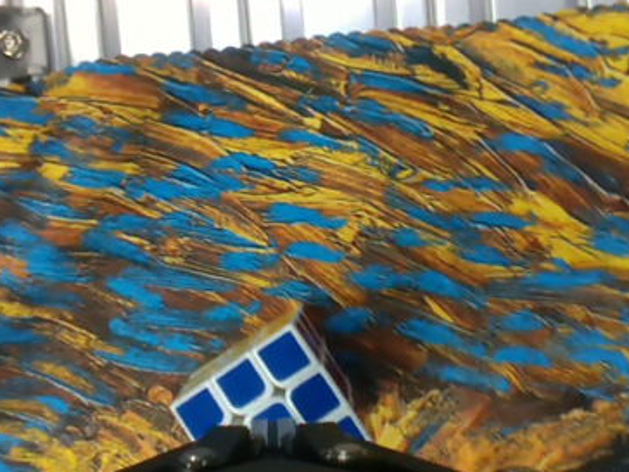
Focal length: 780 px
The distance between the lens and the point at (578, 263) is 33.2 centimeters.
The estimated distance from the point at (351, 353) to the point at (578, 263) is 10.2 centimeters.
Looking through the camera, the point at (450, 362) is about 33.4 centimeters away.
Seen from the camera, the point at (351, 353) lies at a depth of 33.4 centimeters.
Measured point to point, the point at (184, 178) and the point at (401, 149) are 9.4 centimeters apart.
